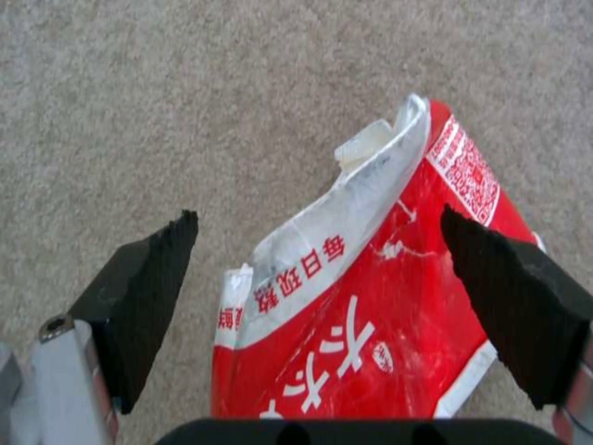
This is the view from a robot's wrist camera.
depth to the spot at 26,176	172mm.
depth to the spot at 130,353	80mm.
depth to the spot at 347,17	174mm.
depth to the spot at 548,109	157mm.
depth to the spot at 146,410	150mm.
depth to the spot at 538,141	156mm.
